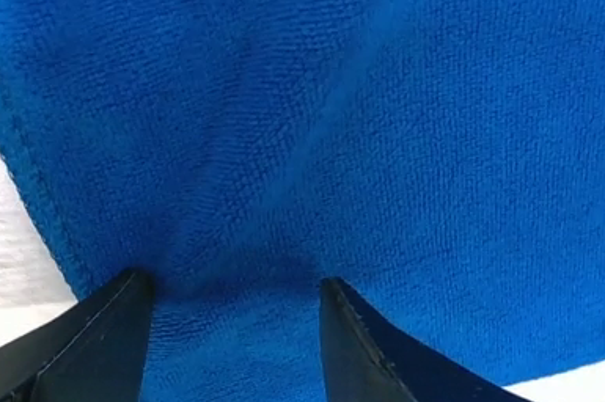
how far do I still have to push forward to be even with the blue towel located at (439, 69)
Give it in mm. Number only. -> 25
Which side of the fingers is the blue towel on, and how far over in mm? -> right: 44
